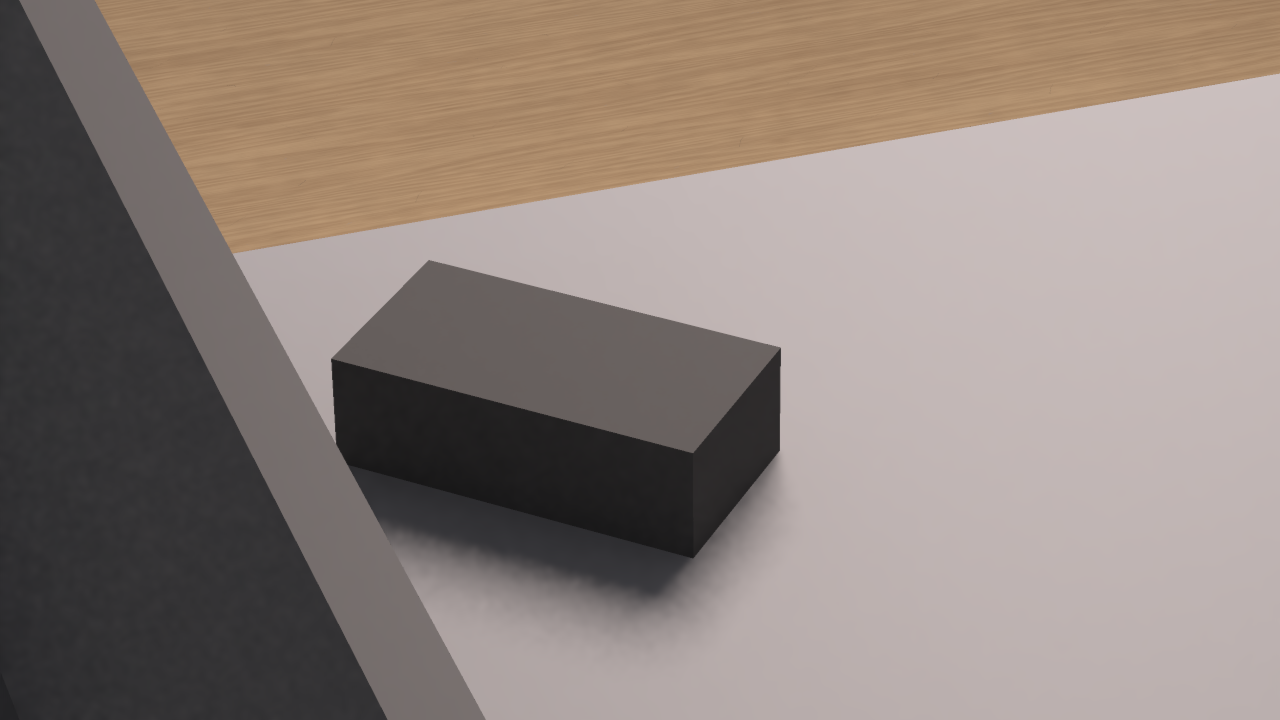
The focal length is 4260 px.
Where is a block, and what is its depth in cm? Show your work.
Position in the image: (558, 406)
Endpoints: (337, 353), (770, 461)
Size in the image = √((770 − 337)² + (461 − 353)²) = 446 px
True size ≈ 8.0 cm
Depth = focal length × true size ÷ size in the image = 4260 × 8.0 ÷ 446 = 76.4 cm
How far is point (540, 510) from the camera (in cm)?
75.7
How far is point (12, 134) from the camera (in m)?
0.591
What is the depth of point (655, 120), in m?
2.765
